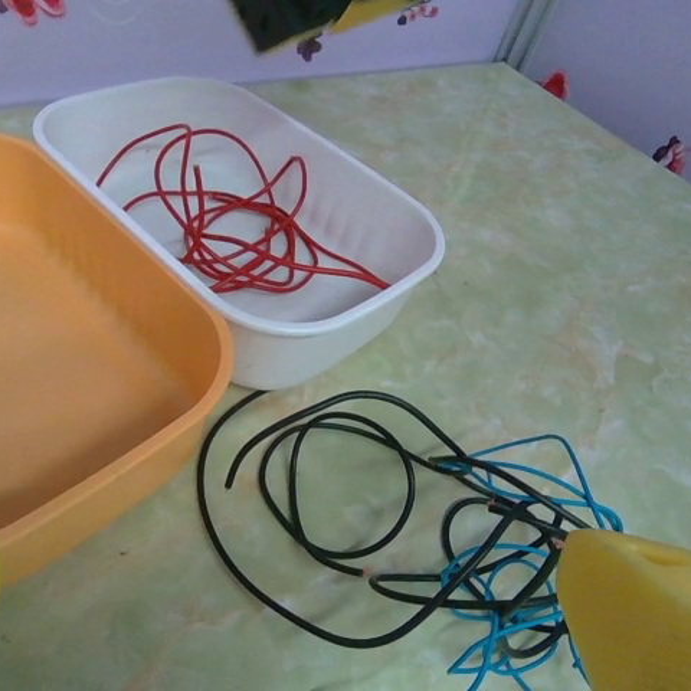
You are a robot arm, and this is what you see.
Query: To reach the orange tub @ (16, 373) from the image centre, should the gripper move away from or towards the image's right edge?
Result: away from
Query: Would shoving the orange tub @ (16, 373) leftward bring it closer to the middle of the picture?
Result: no
